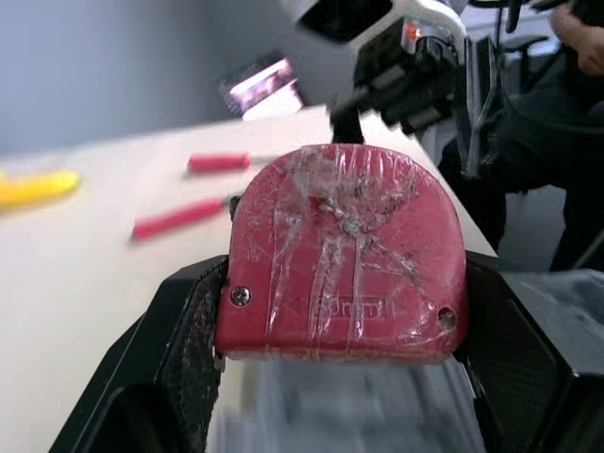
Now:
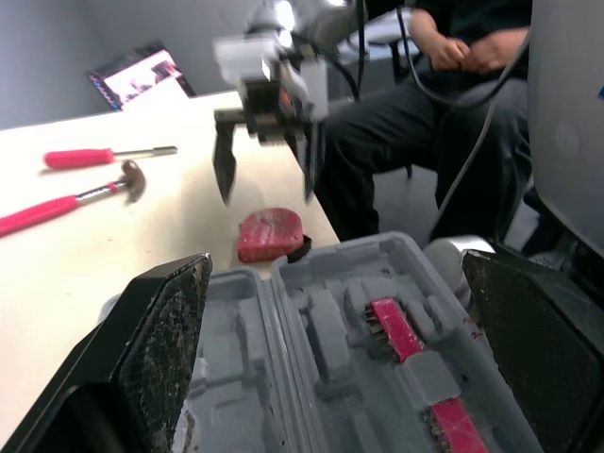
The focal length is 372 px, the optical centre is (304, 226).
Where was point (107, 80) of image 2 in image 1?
[233, 89]
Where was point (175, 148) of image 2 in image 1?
hidden
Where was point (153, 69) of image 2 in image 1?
[271, 78]
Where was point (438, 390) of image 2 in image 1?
out of view
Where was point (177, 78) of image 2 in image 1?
[292, 87]
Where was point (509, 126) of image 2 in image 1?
out of view
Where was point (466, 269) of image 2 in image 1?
on the gripper
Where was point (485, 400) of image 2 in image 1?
out of view
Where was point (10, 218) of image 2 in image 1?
[164, 217]
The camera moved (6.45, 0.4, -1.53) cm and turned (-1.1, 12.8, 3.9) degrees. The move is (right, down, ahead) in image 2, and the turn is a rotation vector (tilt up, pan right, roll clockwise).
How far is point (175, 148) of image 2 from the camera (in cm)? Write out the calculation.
Same point in image 1: hidden, so can't triangulate
Depth by eye ≈ 49.4 cm
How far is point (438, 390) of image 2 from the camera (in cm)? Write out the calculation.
Same point in image 1: out of view, so can't triangulate
Depth by eye ≈ 20.5 cm
